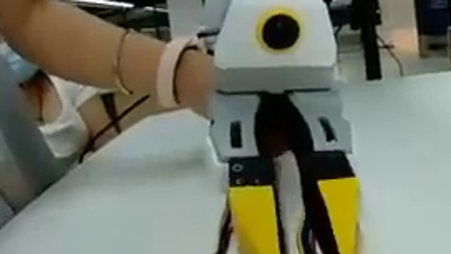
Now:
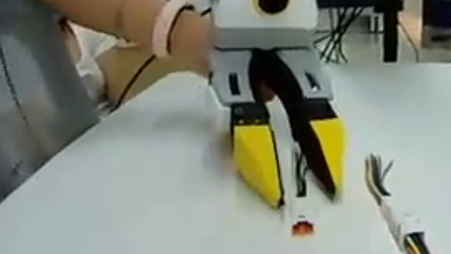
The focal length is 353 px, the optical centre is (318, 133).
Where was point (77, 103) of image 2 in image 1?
[42, 166]
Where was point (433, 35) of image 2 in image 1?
[430, 44]
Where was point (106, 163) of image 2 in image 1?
[55, 223]
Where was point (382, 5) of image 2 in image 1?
[358, 21]
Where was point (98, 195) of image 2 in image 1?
out of view
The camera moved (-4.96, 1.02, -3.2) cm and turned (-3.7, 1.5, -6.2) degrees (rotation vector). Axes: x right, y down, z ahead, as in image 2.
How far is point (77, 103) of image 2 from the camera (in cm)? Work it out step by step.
Match in image 1: (42, 166)
Lens distortion: too large to triangulate
Depth ≈ 31.8 cm
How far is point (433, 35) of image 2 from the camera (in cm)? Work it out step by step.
Match in image 1: (430, 44)
Lens distortion: too large to triangulate
Depth ≈ 535.4 cm
